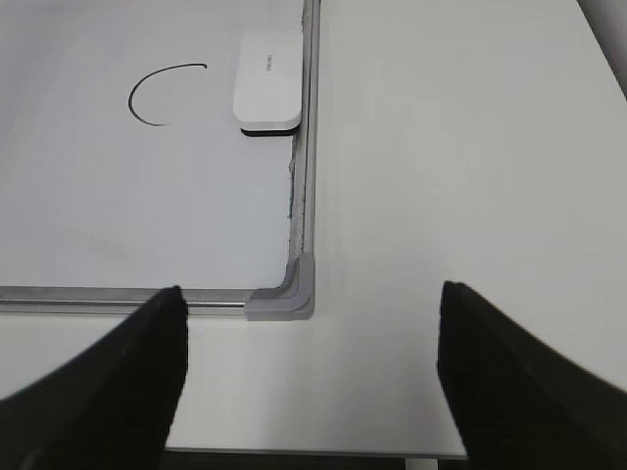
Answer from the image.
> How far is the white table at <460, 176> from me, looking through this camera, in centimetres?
Roughly 40.9 cm.
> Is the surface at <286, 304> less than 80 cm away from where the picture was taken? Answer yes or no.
yes
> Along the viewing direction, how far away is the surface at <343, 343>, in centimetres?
It's roughly 33.0 cm from the lens.
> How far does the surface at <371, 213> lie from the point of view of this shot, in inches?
Somewhere near 15.3 in.
